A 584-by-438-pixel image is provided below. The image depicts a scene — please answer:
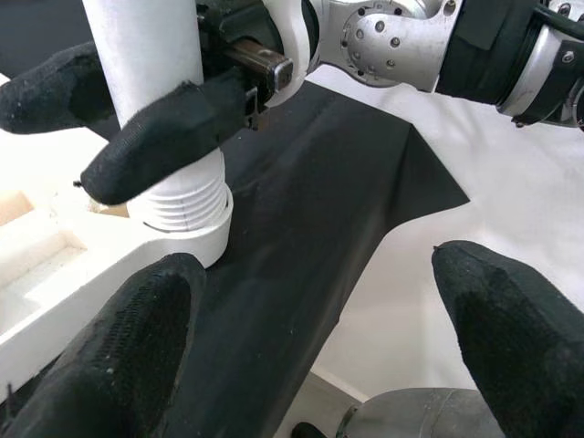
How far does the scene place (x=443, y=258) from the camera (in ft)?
0.317

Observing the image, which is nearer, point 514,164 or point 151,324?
point 151,324

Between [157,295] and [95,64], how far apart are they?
10.5cm

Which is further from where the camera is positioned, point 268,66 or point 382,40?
point 382,40

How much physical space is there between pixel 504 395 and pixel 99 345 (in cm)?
7.6

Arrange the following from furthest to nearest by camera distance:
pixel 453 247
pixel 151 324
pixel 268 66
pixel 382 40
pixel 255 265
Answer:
1. pixel 255 265
2. pixel 382 40
3. pixel 268 66
4. pixel 453 247
5. pixel 151 324

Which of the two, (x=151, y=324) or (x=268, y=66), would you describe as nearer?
(x=151, y=324)

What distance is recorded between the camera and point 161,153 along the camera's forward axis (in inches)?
4.47

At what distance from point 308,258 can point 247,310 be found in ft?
0.208

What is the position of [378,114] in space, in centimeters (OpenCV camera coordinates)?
(9.1, -11.9, 42.0)

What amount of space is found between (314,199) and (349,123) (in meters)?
0.123

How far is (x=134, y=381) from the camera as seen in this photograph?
6.4 cm

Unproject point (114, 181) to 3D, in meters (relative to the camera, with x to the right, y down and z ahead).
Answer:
(-0.053, -0.011, 0.107)

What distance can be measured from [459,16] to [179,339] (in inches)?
7.32

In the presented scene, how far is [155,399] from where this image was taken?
71mm

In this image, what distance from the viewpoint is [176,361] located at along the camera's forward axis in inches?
3.17

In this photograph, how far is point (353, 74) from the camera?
22.5 cm

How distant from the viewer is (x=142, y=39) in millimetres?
115

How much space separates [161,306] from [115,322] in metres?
0.010

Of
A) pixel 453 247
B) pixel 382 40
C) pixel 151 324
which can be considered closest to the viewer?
pixel 151 324

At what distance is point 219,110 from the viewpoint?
126mm

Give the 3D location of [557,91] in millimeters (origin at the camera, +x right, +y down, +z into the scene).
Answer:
(127, -63, 182)

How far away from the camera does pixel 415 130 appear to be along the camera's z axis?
0.399 meters
